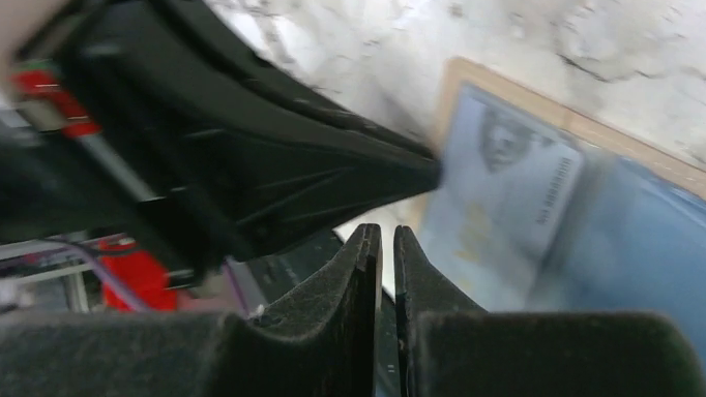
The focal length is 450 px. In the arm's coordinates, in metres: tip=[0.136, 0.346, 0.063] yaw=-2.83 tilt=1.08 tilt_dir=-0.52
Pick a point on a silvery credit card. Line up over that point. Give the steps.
Silvery credit card: at (511, 161)
Going straight down, the gripper lands at: (481, 212)
Offset right in the image ≈ 0.013 m
Offset up in the image ≈ 0.022 m
Image right, in the arm's axes = (cos(yaw), sin(yaw)) = (cos(-2.83), sin(-2.83)) = (-0.952, -0.307)
Image up, in the arm's axes = (-sin(yaw), cos(yaw)) = (0.307, -0.952)
Move = offset right · image right + offset up · image up = 0.013 · (-0.952, -0.307) + 0.022 · (0.307, -0.952) = (-0.006, -0.025) m
New position = tip + move = (0.136, 0.346) + (-0.006, -0.025) = (0.130, 0.321) m
Distance to move = √((-0.006)² + (-0.025)²) = 0.026 m
Already lined up (within 0.02 m)? 0.026 ≥ 0.02, so no
